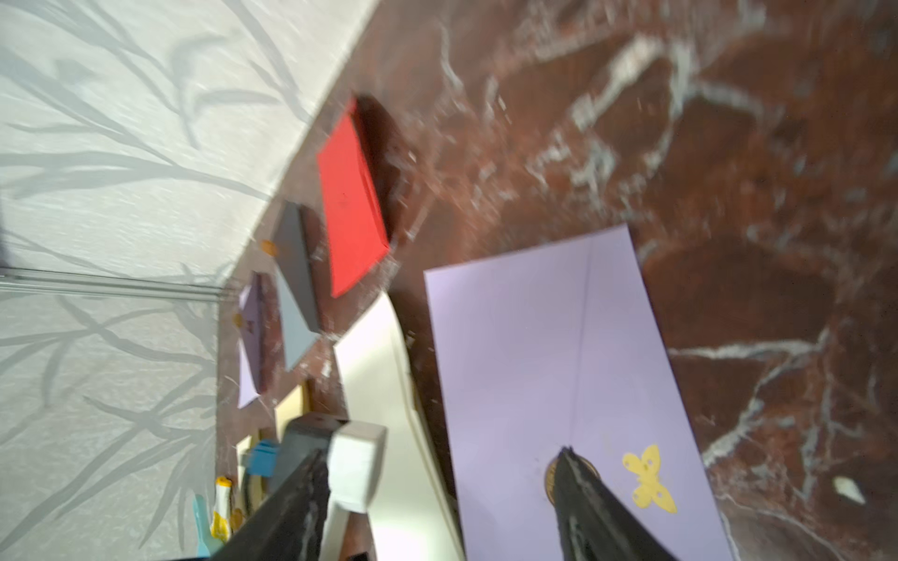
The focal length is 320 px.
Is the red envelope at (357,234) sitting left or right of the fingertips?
left

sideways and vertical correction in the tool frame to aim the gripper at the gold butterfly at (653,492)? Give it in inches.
4.0 in right / 2.4 in down

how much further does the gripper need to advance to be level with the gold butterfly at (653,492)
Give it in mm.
around 31 mm

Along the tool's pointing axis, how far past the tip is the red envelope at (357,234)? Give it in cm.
around 28.7 cm

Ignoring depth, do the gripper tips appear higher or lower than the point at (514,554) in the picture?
higher

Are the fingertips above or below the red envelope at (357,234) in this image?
below

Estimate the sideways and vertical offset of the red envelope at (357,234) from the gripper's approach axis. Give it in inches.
3.8 in left / 1.1 in down

